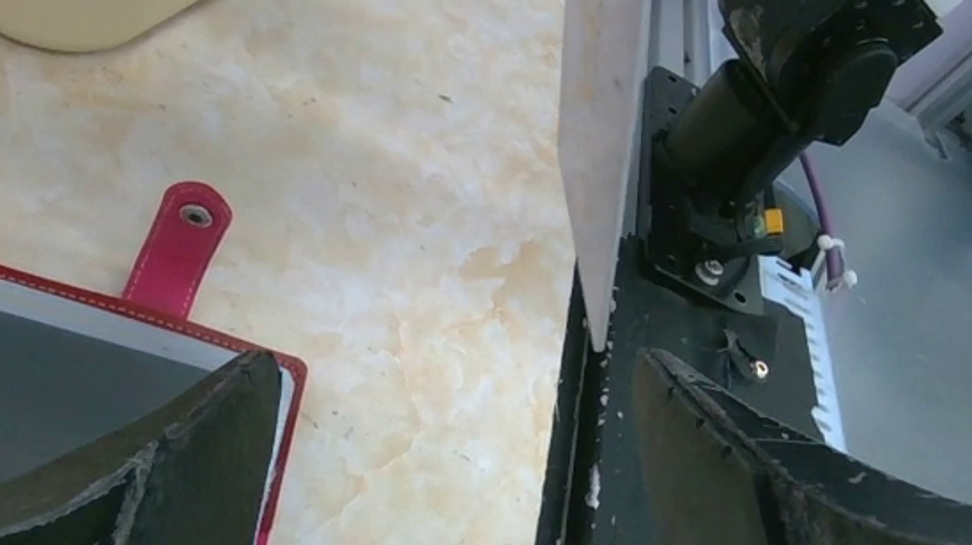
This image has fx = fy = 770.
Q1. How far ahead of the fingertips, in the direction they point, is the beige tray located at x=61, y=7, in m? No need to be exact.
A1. 0.17

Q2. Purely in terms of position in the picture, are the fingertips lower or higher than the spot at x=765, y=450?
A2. higher

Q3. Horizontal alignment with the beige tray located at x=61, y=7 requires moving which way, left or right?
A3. left

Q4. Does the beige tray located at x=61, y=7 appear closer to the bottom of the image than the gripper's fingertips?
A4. no

